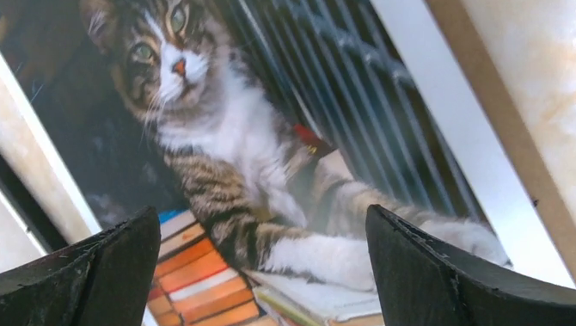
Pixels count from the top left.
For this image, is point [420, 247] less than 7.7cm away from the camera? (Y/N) N
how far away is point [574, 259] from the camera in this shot roughly 14.0cm
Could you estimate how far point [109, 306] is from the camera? roughly 9.7cm
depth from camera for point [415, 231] roughly 11.5cm
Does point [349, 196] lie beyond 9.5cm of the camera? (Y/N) Y
